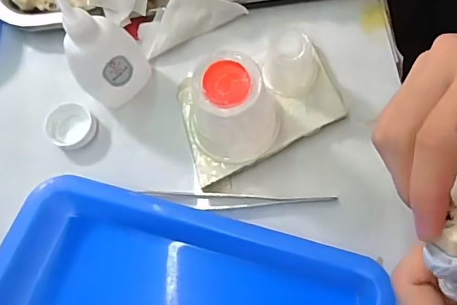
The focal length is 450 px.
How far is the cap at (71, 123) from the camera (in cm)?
30.2
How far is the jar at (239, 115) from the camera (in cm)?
27.1
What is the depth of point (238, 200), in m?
0.281
